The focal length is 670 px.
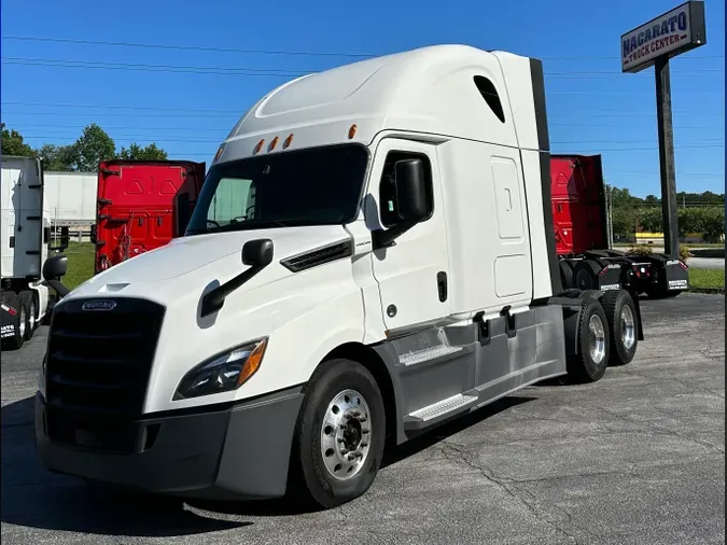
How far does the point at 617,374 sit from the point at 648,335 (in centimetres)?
371

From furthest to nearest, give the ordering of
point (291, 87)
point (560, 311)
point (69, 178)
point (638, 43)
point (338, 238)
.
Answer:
point (69, 178), point (638, 43), point (560, 311), point (291, 87), point (338, 238)

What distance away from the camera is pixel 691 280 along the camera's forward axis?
23781 millimetres

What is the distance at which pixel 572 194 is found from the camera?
58.2ft

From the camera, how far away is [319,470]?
14.4 feet

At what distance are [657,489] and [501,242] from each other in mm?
2716

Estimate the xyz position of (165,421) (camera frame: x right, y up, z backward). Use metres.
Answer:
(-1.15, -0.87, -3.89)

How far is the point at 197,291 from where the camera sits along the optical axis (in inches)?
162

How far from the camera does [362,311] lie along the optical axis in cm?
483

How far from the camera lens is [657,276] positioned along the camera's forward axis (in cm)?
1755

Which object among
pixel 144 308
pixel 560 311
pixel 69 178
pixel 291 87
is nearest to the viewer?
pixel 144 308

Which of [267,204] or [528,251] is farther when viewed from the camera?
[528,251]

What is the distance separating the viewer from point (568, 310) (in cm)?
822

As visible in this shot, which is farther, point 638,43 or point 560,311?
point 638,43

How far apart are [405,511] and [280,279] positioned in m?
1.74

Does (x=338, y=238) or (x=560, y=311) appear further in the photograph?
(x=560, y=311)

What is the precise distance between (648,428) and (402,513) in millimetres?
3100

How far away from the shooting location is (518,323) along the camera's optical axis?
6.86 metres

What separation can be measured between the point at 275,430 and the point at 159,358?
32.6 inches

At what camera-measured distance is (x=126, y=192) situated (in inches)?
586

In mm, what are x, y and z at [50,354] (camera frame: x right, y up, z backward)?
(-2072, -545, -4434)

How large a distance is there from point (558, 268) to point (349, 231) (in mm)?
3803

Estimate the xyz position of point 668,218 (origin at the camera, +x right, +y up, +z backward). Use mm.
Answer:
(10576, 1887, -23266)
